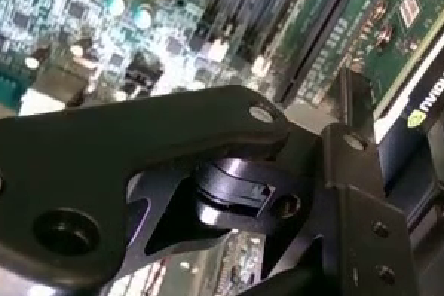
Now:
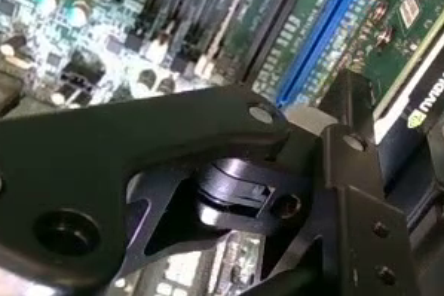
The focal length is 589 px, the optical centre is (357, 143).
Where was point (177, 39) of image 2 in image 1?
[234, 40]
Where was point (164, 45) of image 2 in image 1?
[224, 45]
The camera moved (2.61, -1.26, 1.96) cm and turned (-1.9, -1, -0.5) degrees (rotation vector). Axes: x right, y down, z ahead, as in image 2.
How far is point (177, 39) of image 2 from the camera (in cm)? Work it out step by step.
In image 1: (234, 40)
Lens distortion: small
Without the rotation = (234, 40) rotated by (1.9, 1, 0.5) degrees = (245, 19)
Disparity in x = 245 - 177 = 68 px
Pixels from centre = 245 - 357 = -112 px
Depth = (focal length × move right - pixels from centre × move ahead) / disparity = (589 × 2.61 - (-112) × 1.96) / 68 = (1537.29 - (-219.52)) / 68 = 1756.81 / 68 = 25.8 cm
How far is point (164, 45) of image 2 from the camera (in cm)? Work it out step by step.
In image 1: (224, 45)
Lens distortion: small
Without the rotation = (224, 45) rotated by (1.9, 1, 0.5) degrees = (235, 24)
Disparity in x = 235 - 164 = 71 px
Pixels from centre = 235 - 357 = -122 px
Depth = (focal length × move right - pixels from centre × move ahead) / disparity = (589 × 2.61 - (-122) × 1.96) / 71 = (1537.29 - (-239.12)) / 71 = 1776.41 / 71 = 25.0 cm
